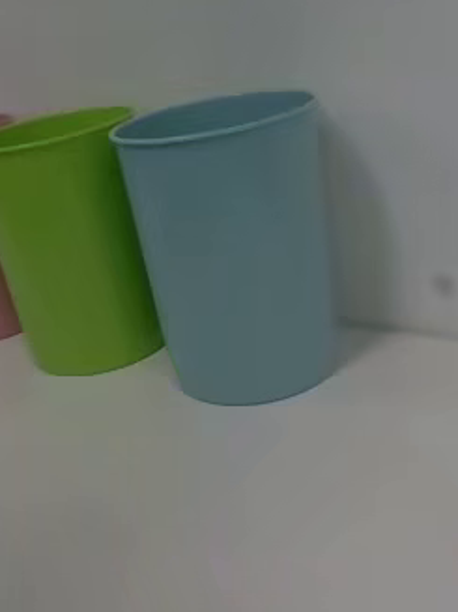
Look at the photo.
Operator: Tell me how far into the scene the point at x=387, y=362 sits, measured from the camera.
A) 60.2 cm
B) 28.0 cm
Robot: A
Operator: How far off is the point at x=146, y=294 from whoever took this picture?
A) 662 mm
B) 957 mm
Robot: A
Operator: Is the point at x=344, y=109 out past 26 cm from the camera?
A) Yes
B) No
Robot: A
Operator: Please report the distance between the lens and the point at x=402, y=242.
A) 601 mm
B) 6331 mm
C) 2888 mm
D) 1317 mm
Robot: A
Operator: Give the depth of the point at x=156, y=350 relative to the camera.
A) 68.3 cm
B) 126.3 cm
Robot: A
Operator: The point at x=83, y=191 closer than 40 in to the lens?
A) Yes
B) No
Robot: A
